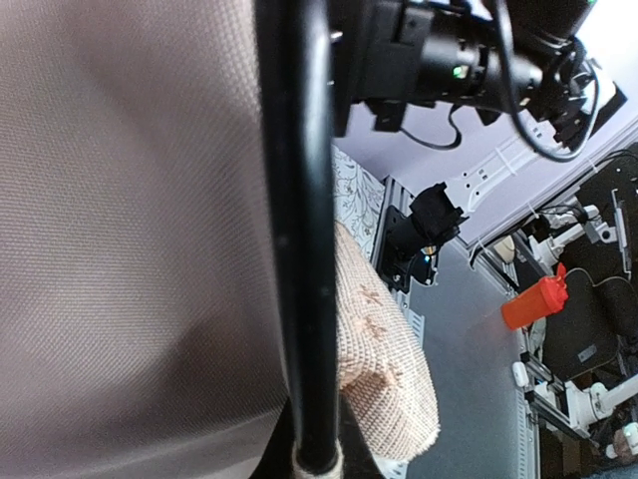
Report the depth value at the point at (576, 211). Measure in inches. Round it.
Roughly 26 in.

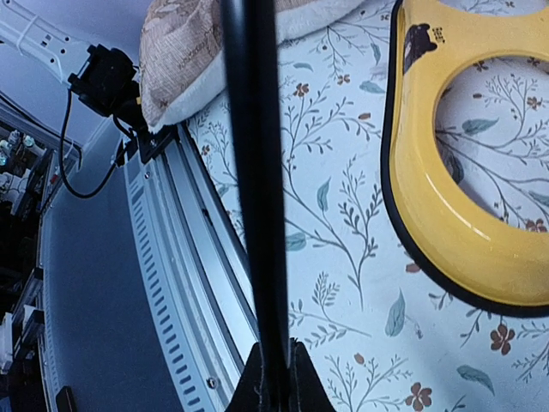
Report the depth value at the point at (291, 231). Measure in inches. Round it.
Roughly 9 in.

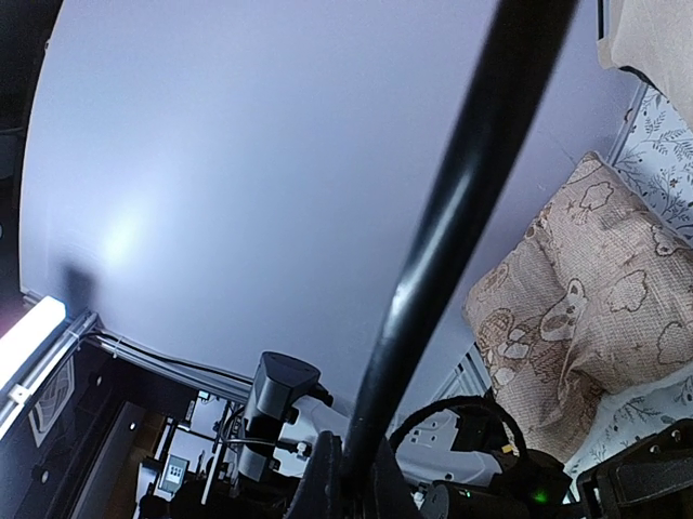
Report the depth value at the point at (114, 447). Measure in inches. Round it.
Roughly 143 in.

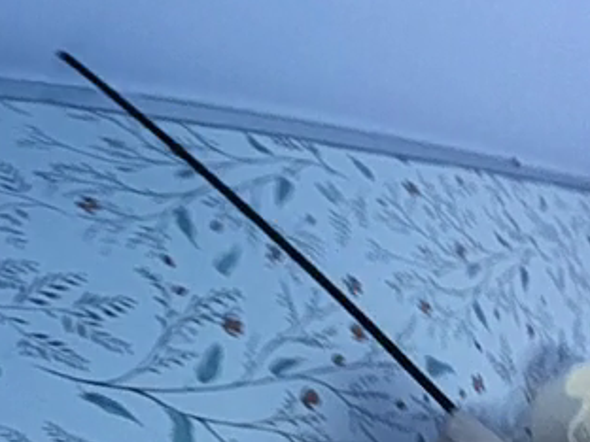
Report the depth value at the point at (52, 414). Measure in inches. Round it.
Roughly 13 in.

